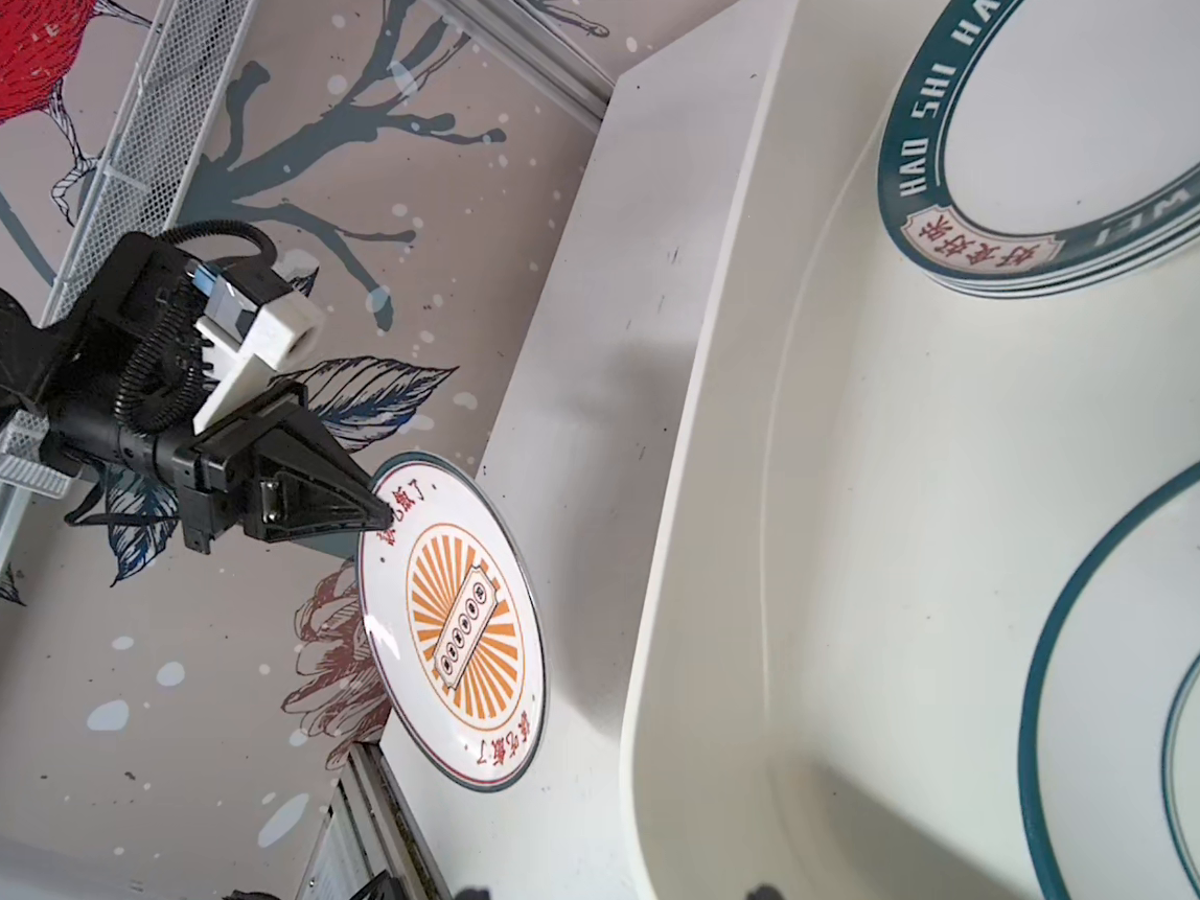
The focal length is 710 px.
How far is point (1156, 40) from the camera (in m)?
0.259
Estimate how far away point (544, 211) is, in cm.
79.2
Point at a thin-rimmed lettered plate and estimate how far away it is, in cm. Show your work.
Pixel: (446, 600)
Edges: (405, 454), (496, 788)
Size in pixels = √((496 - 405)² + (788 - 454)²) = 346 px
Real size ≈ 17.8 cm
Distance from the camera = focal length × real size / size in pixels = 710 × 17.8 / 346 = 36.5 cm
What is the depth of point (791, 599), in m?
0.327
